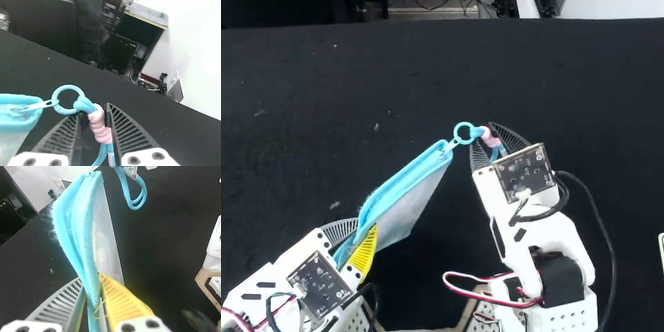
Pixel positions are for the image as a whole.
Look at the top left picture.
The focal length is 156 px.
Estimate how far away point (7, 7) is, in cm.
63.6
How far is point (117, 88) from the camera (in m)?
0.450
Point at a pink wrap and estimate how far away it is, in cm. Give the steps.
Location: (99, 129)
Opposite edges: (94, 112), (106, 144)
Apparent size = sqrt((106 - 94)^2 + (144 - 112)^2) = 34 px
Actual size ≈ 2.9 cm
Depth = focal length * actual size / apparent size = 156 * 2.9 / 34 = 13.3 cm
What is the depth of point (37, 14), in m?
0.652
